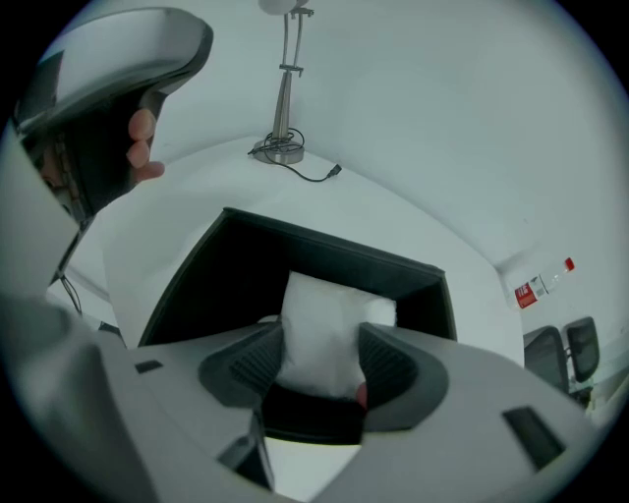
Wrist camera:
Checking: how far is the tissue pack at (319, 319) from my camera right now? (Unit: cm) Roughly is fine. Just the number.
10
Where along the depth axis is the point at (313, 167), counting from the camera? (Unit: cm) Roughly is fine. Just the number.
38
Give me the depth of the point at (271, 226). (Unit: cm) Roughly is fine. Just the number.
11
The point at (389, 165) is how far from the camera? (Unit: cm) Roughly is fine. Just the number.
36
I want to know how far the point at (259, 207) is from the camera. (Unit: cm) Roughly is fine. Just the number.
25
